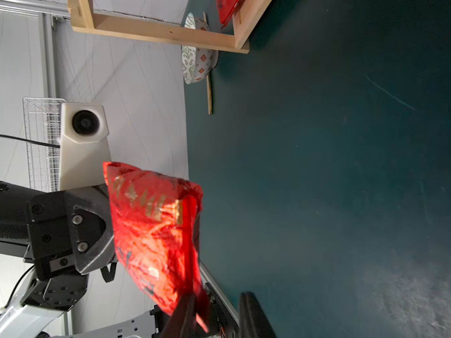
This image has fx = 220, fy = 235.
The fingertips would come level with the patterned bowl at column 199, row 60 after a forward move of 400 mm.
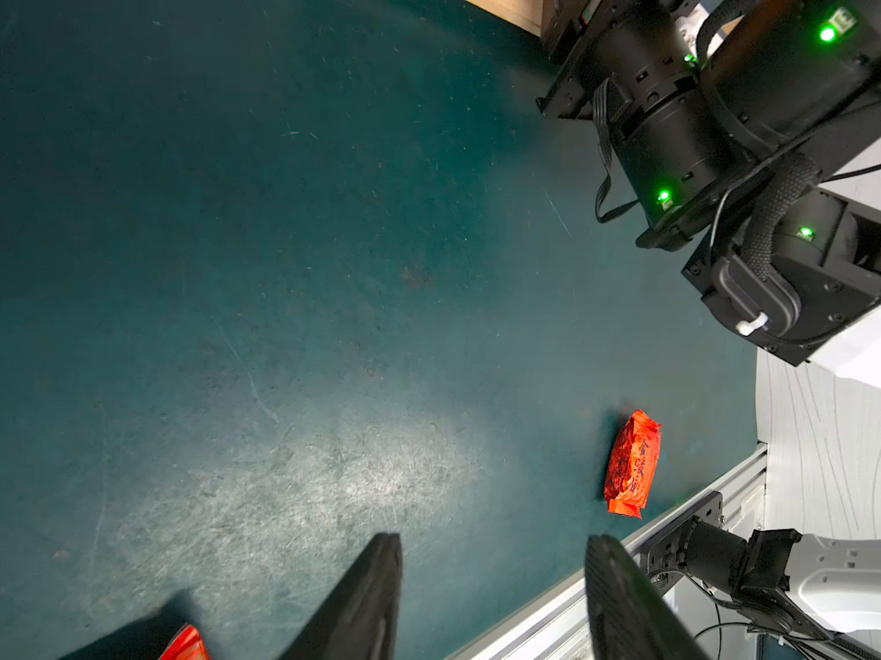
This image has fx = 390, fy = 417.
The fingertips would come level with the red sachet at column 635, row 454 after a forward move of 227 mm.
